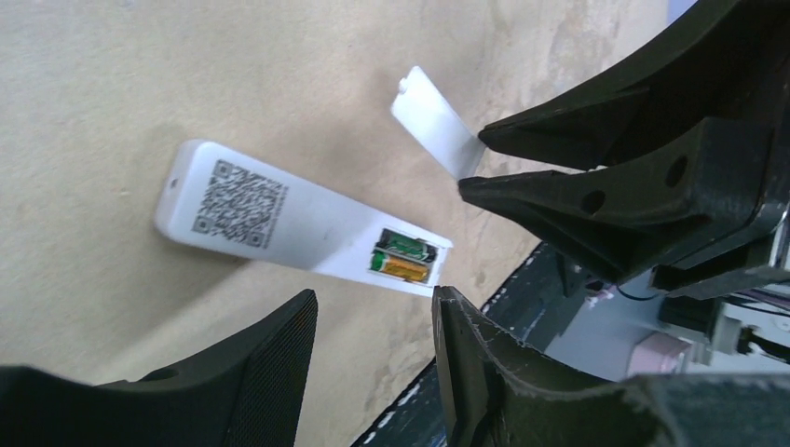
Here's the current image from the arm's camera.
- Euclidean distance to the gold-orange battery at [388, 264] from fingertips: 53mm
